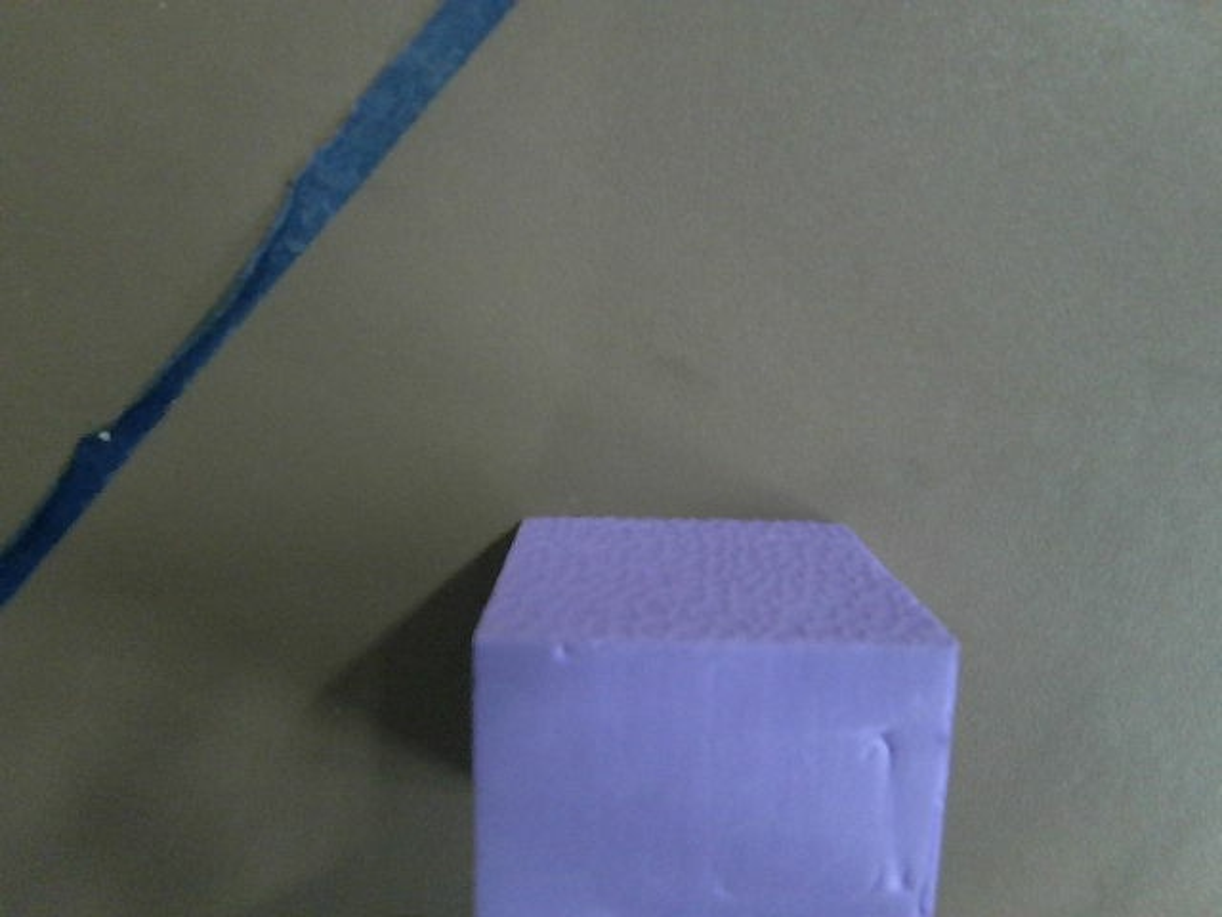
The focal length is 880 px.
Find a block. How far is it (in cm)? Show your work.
Location: (715, 698)
Edge pixels: (476, 717), (951, 717)
Apparent size = 951 - 476 = 475 px
True size ≈ 6.2 cm
Depth = focal length × true size / apparent size = 880 × 6.2 / 475 = 11.5 cm
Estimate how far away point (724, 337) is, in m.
0.163
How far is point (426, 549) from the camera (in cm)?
17.0
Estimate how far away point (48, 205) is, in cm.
16.0
